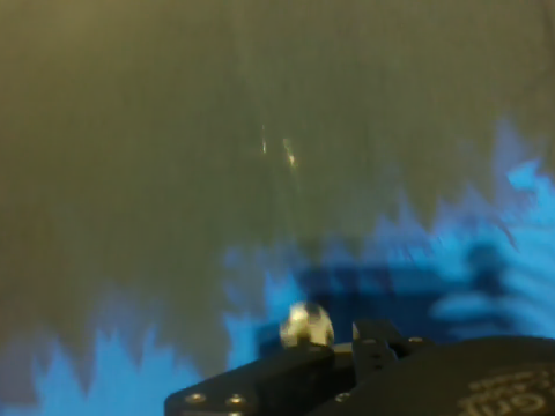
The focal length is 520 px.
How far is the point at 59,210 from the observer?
0.36m

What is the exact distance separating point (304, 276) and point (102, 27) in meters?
0.22

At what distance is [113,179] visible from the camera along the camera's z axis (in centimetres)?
36.4

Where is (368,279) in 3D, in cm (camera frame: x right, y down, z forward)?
(6.3, 5.0, 36.3)

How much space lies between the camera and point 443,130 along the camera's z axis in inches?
14.38

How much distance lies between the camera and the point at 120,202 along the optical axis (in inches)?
14.33

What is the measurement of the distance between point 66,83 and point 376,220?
0.768 feet

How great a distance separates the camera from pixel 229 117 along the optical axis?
36.5cm

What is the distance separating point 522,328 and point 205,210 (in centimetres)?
23.6

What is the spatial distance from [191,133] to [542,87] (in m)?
0.25

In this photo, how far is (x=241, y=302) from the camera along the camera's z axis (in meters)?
0.36

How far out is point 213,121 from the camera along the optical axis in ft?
1.20

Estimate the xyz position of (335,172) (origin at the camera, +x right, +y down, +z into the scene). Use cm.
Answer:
(4.1, -2.5, 36.5)

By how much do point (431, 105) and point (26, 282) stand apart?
306mm

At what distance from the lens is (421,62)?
36.6 cm

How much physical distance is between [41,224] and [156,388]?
13.8cm

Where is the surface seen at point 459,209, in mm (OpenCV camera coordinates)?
(128, 1, 365)

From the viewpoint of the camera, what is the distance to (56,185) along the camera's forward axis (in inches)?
14.32
